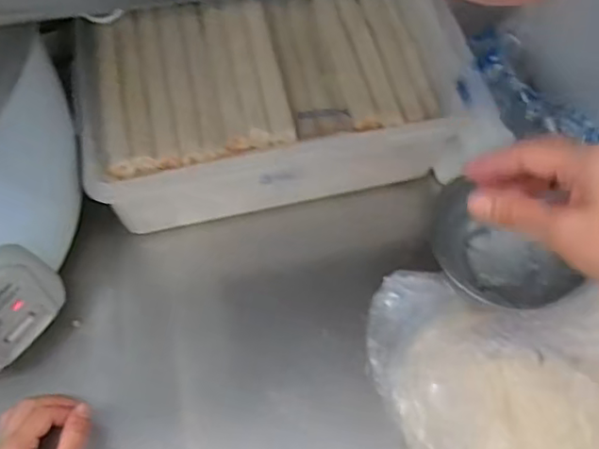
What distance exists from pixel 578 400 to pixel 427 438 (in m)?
0.14

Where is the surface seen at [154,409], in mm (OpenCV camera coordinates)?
(-131, 167, 534)

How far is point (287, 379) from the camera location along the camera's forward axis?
54.6cm

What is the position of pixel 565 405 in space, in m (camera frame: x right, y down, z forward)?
(0.224, 0.152, 0.512)

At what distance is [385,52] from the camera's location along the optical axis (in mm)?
627

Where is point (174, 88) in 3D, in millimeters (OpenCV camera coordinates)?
(-122, -132, 586)

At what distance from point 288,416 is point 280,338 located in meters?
0.07

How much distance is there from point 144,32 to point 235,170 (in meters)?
0.18

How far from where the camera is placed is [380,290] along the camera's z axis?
22.39 inches

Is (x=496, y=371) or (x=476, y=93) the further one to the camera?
(x=476, y=93)

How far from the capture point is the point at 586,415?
1.667 ft

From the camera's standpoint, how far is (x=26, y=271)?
46.0 centimetres

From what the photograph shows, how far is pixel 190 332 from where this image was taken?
569 millimetres

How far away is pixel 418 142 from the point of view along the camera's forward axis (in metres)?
0.59

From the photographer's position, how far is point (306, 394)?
0.54m

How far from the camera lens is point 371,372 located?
541 mm

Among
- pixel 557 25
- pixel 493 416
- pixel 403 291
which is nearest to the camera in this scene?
pixel 493 416

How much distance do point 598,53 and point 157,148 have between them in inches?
18.91

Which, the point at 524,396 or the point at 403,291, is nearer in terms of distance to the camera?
the point at 524,396

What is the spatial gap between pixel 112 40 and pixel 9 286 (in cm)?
29.2

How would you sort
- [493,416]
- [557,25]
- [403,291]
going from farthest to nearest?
[557,25] → [403,291] → [493,416]

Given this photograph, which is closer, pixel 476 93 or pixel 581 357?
pixel 581 357

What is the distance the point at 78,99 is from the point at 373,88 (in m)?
0.29
